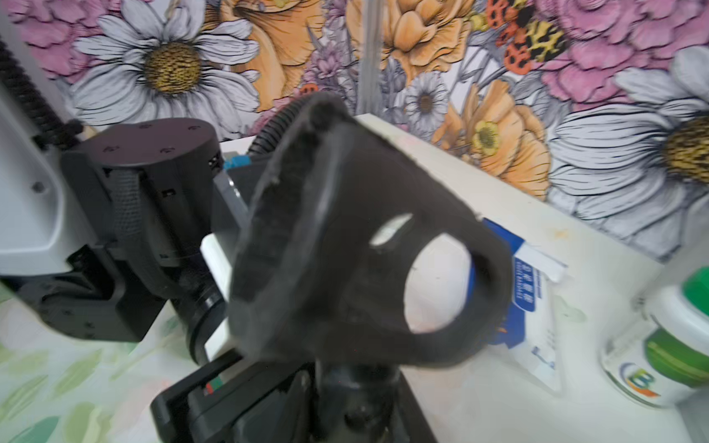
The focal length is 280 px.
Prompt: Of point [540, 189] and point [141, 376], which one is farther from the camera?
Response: point [540, 189]

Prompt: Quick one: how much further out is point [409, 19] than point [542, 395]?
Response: 37.0cm

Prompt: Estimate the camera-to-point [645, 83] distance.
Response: 34.8cm

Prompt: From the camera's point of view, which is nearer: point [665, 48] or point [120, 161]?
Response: point [120, 161]

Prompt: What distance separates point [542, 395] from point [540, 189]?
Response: 35.1cm

